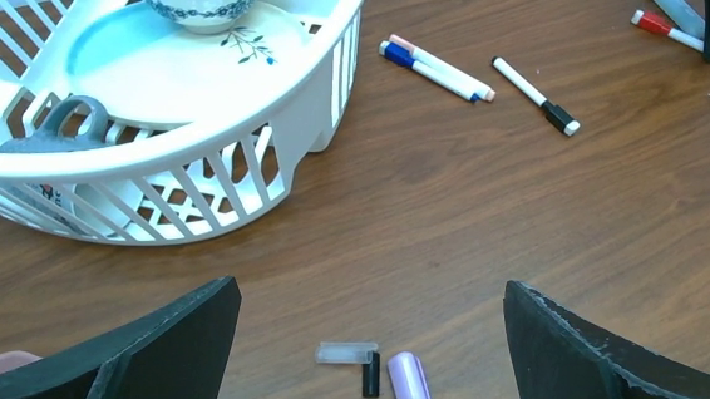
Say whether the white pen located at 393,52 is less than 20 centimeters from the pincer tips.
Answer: No
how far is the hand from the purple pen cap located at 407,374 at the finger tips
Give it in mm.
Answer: About 206 millimeters
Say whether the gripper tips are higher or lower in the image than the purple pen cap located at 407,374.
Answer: Higher
